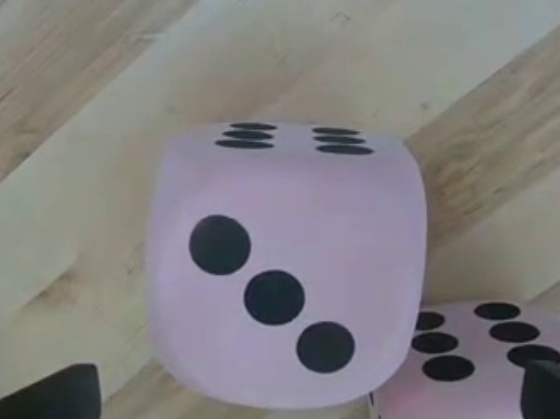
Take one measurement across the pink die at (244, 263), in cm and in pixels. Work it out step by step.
Physical span ≈ 7.8 cm
Opposite edges: (145, 258), (422, 274)
Apparent span = sqrt((422 - 145)^2 + (274 - 258)^2) = 277 px
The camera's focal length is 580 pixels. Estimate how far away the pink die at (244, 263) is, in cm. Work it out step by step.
Distance = focal length * physical span / apparent span = 580 * 7.8 / 277 = 16.3 cm
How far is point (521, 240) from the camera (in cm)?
23.8
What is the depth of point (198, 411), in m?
0.27
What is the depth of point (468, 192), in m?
0.23
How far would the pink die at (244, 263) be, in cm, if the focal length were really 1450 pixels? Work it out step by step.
Distance = focal length * physical span / apparent span = 1450 * 7.8 / 277 = 40.8 cm
